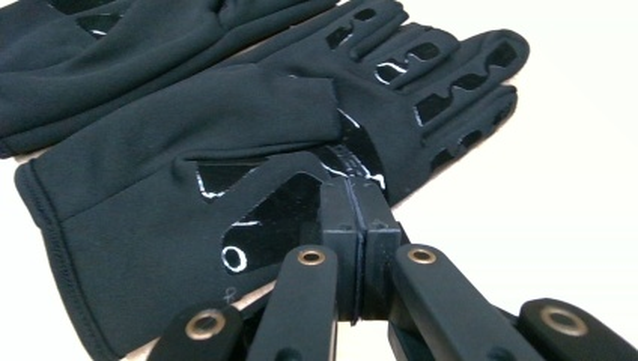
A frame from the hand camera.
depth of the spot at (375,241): 7.3 cm
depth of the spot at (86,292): 9.9 cm
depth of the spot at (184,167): 12.5 cm
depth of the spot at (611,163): 15.5 cm
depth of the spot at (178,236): 10.9 cm
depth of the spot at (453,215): 14.2 cm
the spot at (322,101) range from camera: 14.3 cm
